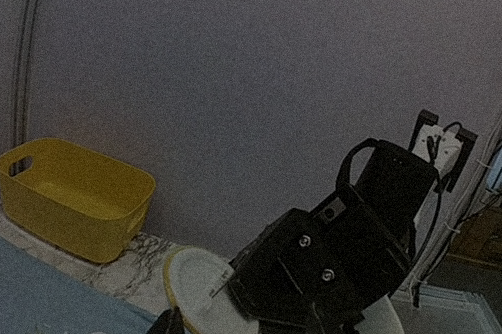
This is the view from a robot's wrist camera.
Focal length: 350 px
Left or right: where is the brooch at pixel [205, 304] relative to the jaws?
left
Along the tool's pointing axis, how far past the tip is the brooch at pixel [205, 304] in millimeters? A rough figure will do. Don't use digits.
ten millimetres
